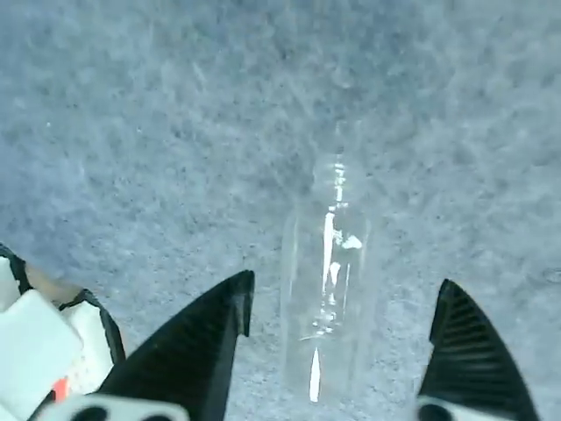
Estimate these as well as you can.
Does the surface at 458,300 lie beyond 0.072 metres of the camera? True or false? True.
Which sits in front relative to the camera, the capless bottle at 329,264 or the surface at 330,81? surface at 330,81
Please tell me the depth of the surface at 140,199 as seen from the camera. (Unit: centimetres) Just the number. 18.7
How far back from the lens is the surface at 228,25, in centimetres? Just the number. 14.8
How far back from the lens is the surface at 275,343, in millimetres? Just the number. 217
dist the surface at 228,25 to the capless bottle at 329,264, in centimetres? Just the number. 11.1
